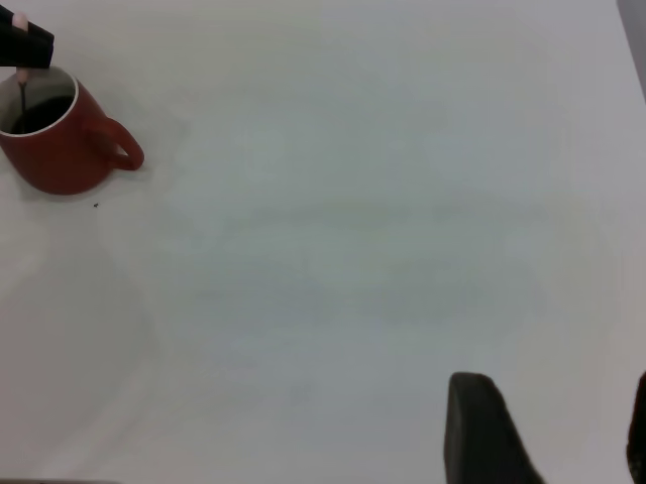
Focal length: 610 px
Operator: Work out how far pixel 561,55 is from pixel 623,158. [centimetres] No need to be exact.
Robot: 15 centimeters
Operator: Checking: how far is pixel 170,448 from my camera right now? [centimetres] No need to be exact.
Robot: 47 centimeters
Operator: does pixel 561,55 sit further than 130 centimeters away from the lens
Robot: No
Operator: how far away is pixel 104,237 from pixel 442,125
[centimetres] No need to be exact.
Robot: 35 centimeters
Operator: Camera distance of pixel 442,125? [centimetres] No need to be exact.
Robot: 63 centimeters
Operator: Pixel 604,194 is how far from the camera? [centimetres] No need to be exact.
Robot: 58 centimeters
